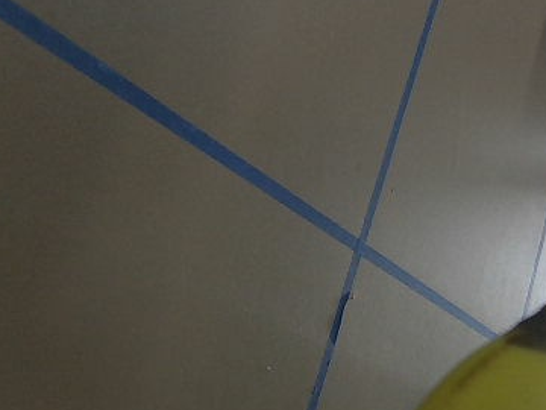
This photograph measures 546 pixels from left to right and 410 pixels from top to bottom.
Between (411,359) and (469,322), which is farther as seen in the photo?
(469,322)

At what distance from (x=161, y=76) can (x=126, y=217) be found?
0.076 meters

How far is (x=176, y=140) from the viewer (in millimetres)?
385

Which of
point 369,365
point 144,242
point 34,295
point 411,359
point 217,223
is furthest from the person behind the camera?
point 411,359

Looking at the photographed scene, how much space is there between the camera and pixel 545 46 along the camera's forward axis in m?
0.796

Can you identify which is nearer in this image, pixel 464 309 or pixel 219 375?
pixel 219 375

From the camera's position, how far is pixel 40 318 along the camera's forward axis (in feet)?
1.094

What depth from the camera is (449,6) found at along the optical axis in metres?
0.611

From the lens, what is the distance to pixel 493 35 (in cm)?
68.7

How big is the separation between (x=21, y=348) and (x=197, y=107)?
15.6 cm

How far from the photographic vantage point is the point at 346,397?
55.3 centimetres

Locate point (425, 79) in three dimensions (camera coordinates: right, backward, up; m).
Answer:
(0.129, -0.592, 0.106)

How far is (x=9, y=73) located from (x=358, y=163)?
28.3 cm

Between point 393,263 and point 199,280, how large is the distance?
22.6 cm

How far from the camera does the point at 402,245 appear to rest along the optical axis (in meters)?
0.594

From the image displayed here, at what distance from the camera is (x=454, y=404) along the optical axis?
0.355ft

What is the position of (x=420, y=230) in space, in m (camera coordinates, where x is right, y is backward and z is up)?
(0.131, -0.617, -0.022)

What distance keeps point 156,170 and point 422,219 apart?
0.310 m

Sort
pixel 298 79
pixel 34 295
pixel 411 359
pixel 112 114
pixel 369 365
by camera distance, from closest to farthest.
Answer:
pixel 34 295
pixel 112 114
pixel 298 79
pixel 369 365
pixel 411 359

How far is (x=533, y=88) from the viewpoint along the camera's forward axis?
783 millimetres

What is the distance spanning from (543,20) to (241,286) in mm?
542

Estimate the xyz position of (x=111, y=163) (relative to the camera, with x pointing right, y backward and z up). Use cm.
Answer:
(-8.0, -35.5, 2.1)

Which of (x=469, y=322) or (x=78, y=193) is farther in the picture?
(x=469, y=322)
